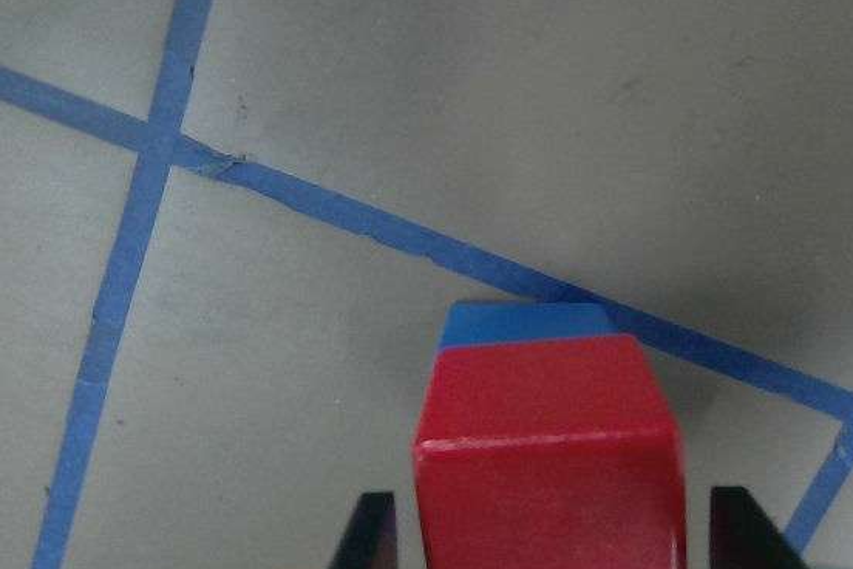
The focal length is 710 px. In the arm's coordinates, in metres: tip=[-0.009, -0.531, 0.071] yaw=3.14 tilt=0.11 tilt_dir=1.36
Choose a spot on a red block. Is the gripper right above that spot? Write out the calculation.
Red block: at (550, 467)
Where the gripper would land: (552, 526)
Gap right in the picture ≈ -0.001 m
Gap up in the picture ≈ 0.027 m
Picture right, in the arm's axes = (cos(yaw), sin(yaw)) = (cos(3.14), sin(3.14)) = (-1.000, 0.002)
Picture up, in the arm's axes = (-sin(yaw), cos(yaw)) = (-0.002, -1.000)
Move = gap right * picture right + gap up * picture up = -0.001 * (-1.000, 0.002) + 0.027 * (-0.002, -1.000) = (0.001, -0.027) m
Goal = tip + move = (-0.009, -0.531) + (0.001, -0.027) = (-0.008, -0.558) m
Distance to move = sqrt(0.001^2 + (-0.027)^2) = 0.027 m
Lined up (within 0.02 m)? 0.027 >= 0.02, so no
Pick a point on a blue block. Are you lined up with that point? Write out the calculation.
Blue block: at (475, 323)
Where the gripper would land: (552, 526)
Gap right in the picture ≈ -0.019 m
Gap up in the picture ≈ 0.033 m
Picture right, in the arm's axes = (cos(yaw), sin(yaw)) = (cos(3.14), sin(3.14)) = (-1.000, 0.002)
Picture up, in the arm's axes = (-sin(yaw), cos(yaw)) = (-0.002, -1.000)
Move = gap right * picture right + gap up * picture up = -0.019 * (-1.000, 0.002) + 0.033 * (-0.002, -1.000) = (0.019, -0.033) m
Goal = tip + move = (-0.009, -0.531) + (0.019, -0.033) = (0.010, -0.564) m
Distance to move = sqrt(0.019^2 + (-0.033)^2) = 0.038 m
Lined up (within 0.02 m)? 0.038 >= 0.02, so no
